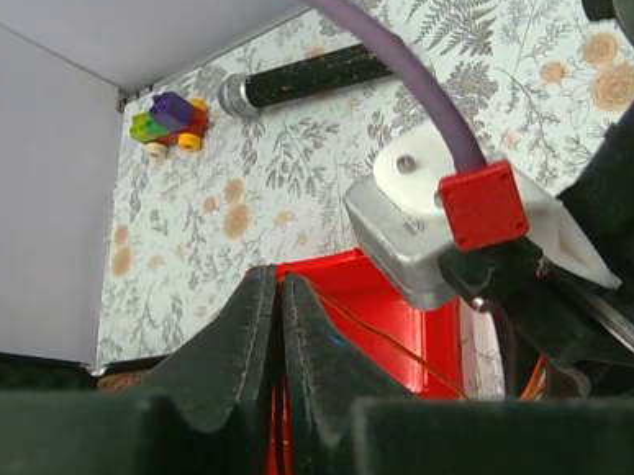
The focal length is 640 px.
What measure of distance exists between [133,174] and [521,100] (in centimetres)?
53.5

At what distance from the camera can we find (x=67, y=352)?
0.804 meters

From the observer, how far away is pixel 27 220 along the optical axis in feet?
2.608

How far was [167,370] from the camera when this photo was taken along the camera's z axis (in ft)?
0.285

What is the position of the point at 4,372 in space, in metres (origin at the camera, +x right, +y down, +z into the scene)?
(-0.337, 0.146, 0.680)

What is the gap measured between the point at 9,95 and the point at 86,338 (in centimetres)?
33.2

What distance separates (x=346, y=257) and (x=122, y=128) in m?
0.564

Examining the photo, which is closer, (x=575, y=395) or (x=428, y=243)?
(x=428, y=243)

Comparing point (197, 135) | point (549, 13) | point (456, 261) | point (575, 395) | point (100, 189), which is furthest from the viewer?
point (100, 189)

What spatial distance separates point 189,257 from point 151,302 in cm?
7.5

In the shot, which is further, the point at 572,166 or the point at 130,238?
the point at 130,238

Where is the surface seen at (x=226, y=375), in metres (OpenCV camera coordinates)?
(-0.012, 0.018, 0.085)

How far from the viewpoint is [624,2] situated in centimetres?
16.1

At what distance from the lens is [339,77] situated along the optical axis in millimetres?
658

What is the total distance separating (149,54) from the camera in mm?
890

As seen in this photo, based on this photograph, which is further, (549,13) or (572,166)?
(549,13)

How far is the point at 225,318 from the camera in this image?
0.109 m

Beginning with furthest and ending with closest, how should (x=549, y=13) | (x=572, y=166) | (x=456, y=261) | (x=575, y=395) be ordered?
(x=549, y=13) → (x=572, y=166) → (x=575, y=395) → (x=456, y=261)

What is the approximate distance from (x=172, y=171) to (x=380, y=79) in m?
0.310

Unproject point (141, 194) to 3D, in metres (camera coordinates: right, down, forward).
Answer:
(-0.235, -0.058, 0.847)

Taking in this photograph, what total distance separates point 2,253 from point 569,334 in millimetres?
719

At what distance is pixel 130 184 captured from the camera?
0.870m

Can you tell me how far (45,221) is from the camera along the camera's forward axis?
81.5cm
